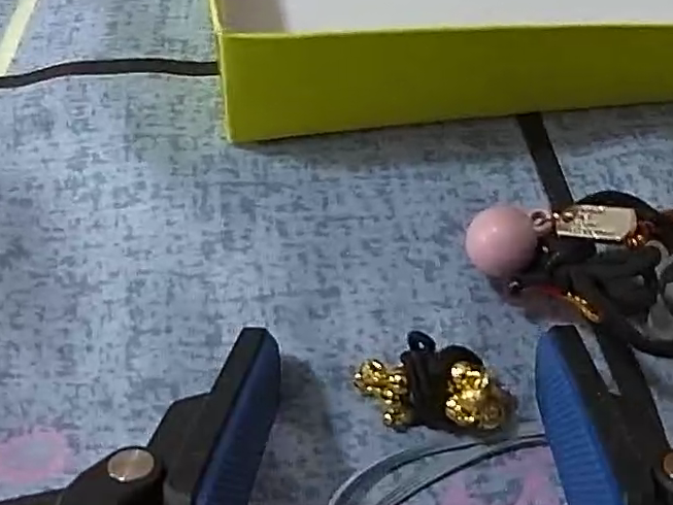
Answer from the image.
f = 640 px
(1) What is the distance between the camera and the pink ball?
(A) 13 cm
(B) 5 cm
(C) 3 cm
(D) 8 cm
Solution: (A) 13 cm
